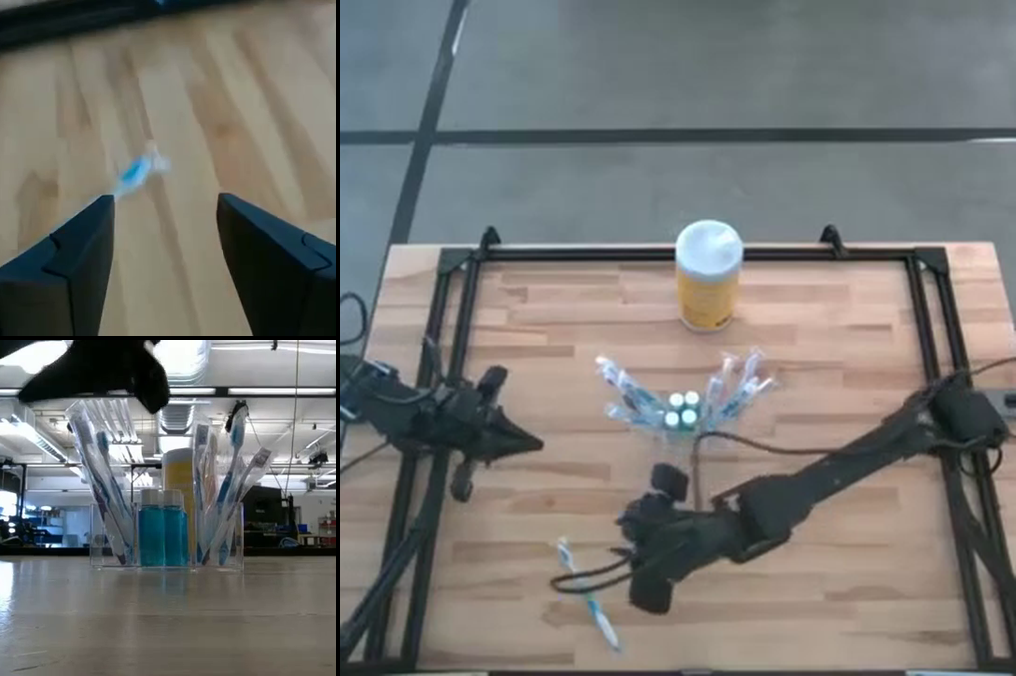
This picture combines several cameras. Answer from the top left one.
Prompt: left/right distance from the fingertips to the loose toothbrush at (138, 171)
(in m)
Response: left 0.013

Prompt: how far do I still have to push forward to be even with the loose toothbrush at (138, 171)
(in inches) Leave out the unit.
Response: 6.1

